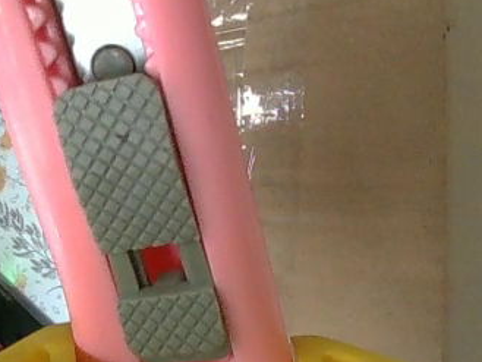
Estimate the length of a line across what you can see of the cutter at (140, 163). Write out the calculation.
Real size ≈ 2.8 cm
Edges: (30, 192), (238, 138)
Size in pixels = √((238 − 30)² + (192 − 138)²) = 215 px
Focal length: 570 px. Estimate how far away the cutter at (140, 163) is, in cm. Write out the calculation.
Distance = focal length × real size ÷ size in pixels = 570 × 2.8 ÷ 215 = 7.4 cm
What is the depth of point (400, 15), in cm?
17.2
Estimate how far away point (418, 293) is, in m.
0.158
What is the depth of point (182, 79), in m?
0.068
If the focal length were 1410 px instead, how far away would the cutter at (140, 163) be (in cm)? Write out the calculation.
Distance = focal length × real size ÷ size in pixels = 1410 × 2.8 ÷ 215 = 18.4 cm
